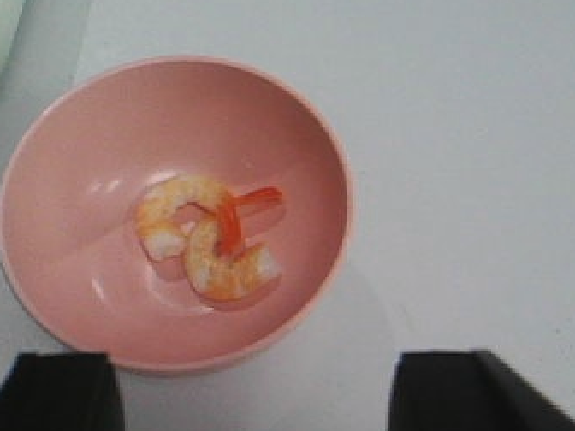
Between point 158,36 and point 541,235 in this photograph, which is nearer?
point 541,235

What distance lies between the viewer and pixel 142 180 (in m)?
0.372

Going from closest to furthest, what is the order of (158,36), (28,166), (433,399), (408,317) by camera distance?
(433,399), (28,166), (408,317), (158,36)

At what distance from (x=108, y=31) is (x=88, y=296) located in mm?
154

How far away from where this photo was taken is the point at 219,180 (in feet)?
1.225

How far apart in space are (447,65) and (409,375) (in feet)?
1.096

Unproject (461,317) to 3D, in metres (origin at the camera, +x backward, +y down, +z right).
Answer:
(-0.357, 0.042, 0.072)

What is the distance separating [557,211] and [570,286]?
0.120 feet

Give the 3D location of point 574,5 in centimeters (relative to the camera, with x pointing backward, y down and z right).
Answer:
(-44.0, -10.9, 14.8)

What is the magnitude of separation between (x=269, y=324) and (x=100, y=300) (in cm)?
7.4

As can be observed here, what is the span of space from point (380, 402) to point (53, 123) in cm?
17.4

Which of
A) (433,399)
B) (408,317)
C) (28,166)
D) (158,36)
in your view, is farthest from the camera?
(158,36)

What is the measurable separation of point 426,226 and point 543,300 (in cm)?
5.7

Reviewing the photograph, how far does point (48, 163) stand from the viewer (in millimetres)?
341

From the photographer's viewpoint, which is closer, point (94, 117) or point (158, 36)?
point (94, 117)

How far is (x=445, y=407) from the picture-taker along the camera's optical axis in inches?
3.96

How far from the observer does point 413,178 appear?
389 millimetres

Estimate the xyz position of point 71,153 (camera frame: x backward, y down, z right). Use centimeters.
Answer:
(-34.8, -2.6, -9.1)

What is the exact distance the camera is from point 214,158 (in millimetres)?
372

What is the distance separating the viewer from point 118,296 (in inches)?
13.86

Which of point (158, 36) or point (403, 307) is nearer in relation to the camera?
point (403, 307)

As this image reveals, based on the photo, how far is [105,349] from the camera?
1.042ft

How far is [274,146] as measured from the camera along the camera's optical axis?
36.0 centimetres
